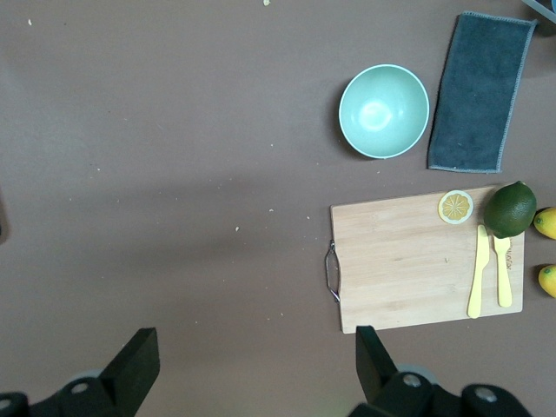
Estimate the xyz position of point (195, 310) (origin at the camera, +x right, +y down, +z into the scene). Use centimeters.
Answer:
(-15.3, 18.2, 60.5)

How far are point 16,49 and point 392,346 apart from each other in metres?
0.801

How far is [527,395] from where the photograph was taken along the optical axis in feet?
2.127

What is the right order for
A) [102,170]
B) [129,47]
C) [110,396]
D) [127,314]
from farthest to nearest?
[127,314] > [102,170] > [129,47] > [110,396]

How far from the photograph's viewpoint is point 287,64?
52.4cm

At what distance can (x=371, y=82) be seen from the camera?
0.508 m

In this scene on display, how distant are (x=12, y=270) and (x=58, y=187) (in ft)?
0.584

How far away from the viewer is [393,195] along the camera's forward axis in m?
0.568

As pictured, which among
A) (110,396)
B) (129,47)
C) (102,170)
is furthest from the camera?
(102,170)

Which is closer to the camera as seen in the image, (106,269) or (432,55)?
(432,55)

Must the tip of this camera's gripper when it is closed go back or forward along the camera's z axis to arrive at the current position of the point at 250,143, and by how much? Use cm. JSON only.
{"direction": "forward", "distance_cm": 38.4}

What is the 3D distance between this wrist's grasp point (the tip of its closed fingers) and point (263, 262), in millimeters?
426

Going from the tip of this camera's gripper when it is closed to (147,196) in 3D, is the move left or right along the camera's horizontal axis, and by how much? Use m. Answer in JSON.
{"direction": "left", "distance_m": 0.212}

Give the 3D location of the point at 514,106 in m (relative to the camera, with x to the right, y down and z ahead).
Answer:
(0.383, -0.169, 0.543)

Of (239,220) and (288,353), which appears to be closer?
(239,220)

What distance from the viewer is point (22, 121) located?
53.6 cm

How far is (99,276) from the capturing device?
1.935 feet

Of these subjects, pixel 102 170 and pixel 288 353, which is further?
pixel 288 353

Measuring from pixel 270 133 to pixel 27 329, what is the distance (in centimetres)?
56.6

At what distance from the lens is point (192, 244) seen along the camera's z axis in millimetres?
580

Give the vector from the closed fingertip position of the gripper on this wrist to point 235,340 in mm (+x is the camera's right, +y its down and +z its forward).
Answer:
(-71, 182, 455)

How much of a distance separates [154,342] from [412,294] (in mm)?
541

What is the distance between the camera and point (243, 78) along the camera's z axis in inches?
20.76

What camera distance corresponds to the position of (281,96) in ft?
1.751

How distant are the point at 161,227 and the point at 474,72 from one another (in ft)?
1.867

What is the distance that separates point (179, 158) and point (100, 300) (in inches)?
11.67

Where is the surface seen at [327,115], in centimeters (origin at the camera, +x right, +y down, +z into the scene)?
(7.6, -15.1, 54.1)
